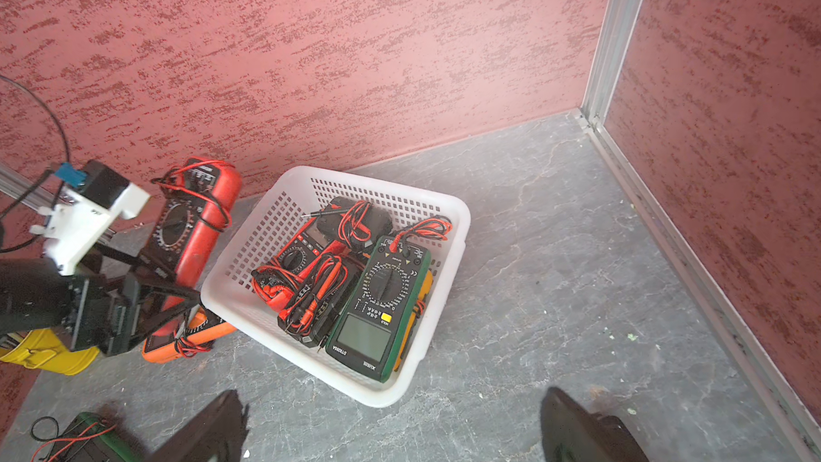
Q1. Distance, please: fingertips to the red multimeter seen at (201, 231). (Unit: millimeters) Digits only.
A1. 314

